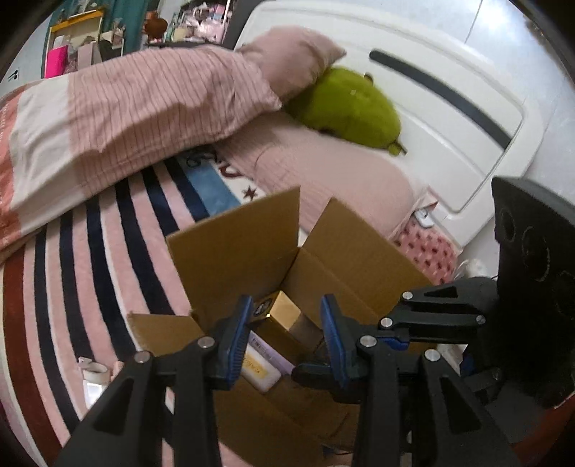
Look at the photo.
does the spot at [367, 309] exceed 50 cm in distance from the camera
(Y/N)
N.

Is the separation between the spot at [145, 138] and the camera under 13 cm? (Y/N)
N.

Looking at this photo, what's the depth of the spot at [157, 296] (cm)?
26.0 cm.

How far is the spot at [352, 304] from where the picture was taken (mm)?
229 mm.

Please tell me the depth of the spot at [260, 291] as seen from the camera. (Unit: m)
0.252 m.

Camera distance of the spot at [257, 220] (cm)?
18.1 cm.

